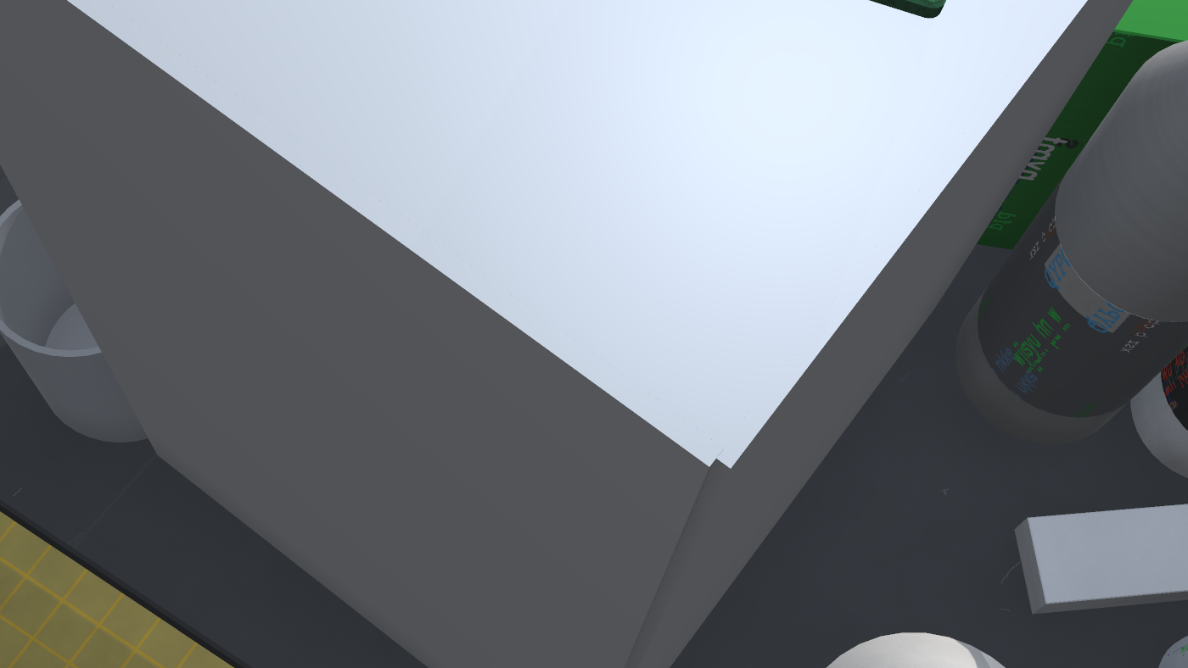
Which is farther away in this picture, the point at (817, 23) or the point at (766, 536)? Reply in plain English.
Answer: Of the point at (817, 23) and the point at (766, 536), the more remote from the camera is the point at (766, 536).
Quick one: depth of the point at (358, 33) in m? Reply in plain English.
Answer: The point at (358, 33) is at a depth of 0.361 m.
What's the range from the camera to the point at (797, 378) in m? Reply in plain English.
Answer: The point at (797, 378) lies at roughly 0.336 m from the camera.
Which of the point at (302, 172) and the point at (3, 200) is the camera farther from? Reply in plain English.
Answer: In terms of distance to the camera, between the point at (302, 172) and the point at (3, 200) the larger belongs to the point at (3, 200).
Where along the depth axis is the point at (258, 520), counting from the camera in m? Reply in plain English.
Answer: By my estimate, the point at (258, 520) is 0.743 m from the camera.
